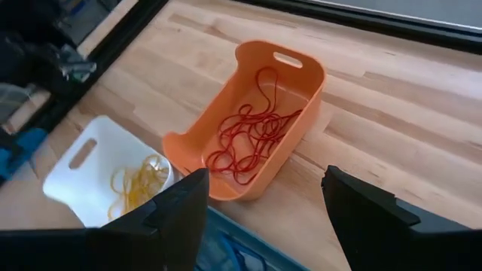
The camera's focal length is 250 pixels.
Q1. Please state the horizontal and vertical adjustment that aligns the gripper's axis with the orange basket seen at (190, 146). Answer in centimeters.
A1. Left by 9.3 centimeters; down by 8.5 centimeters

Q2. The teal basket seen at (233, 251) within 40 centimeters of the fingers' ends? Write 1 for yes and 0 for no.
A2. 1

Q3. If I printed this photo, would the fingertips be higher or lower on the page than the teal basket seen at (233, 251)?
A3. Higher

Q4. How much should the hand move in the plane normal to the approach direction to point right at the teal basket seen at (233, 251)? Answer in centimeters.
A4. Left by 2.7 centimeters; down by 18.9 centimeters

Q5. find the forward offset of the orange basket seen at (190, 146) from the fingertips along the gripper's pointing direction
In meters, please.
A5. 0.234 meters

